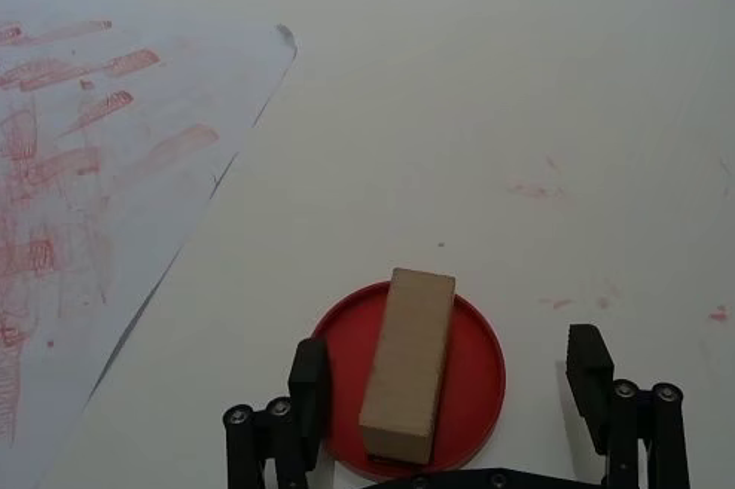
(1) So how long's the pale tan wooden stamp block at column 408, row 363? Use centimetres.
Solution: 5.4 cm
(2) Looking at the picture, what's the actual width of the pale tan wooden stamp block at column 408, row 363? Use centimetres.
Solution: 1.9 cm
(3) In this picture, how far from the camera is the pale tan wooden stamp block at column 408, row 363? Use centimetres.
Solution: 16.2 cm
